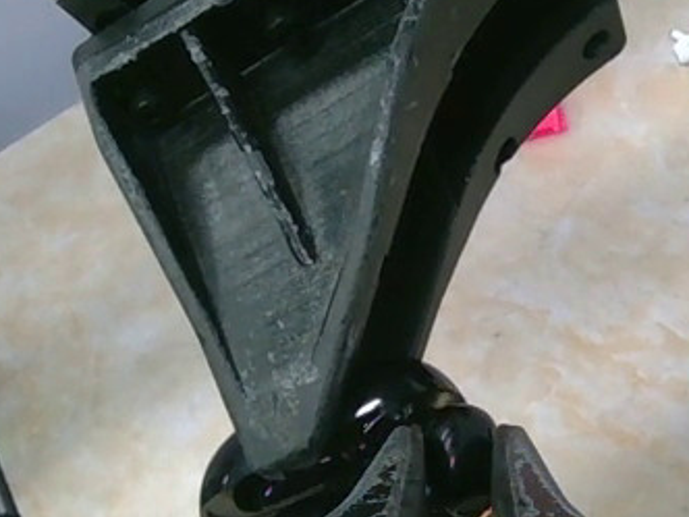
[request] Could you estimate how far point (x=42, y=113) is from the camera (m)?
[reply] 0.770 m
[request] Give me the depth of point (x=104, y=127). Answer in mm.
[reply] 172 mm
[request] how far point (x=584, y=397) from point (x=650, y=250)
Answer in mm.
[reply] 91 mm
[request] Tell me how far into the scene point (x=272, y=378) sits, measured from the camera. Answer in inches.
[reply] 6.1 in
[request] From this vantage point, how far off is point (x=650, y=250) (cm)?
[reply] 44.0 cm
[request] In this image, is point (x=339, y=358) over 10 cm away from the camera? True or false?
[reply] true
